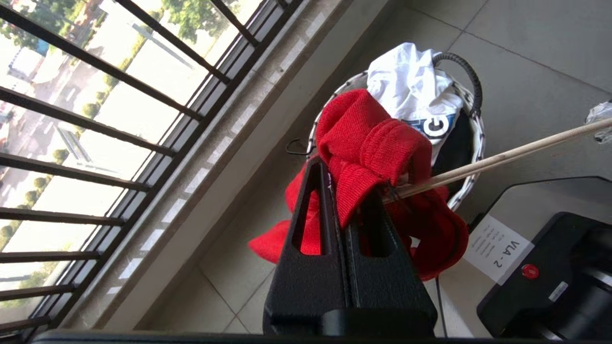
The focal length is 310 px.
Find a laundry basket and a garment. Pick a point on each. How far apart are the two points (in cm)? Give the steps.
Laundry basket: at (472, 149), depth ≈ 59.9 cm
Garment: at (409, 86), depth ≈ 63.5 cm
Gap in the image plane ≈ 17.4 cm
Depth gap = 63.5 - 59.9 = 3.6 cm
Straight-line distance = √(gap in the image plane² + depth gap²) = √(17.4² + 3.6²) = 17.8 cm
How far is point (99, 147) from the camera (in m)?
0.752
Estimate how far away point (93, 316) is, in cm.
94.2
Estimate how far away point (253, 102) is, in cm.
88.1
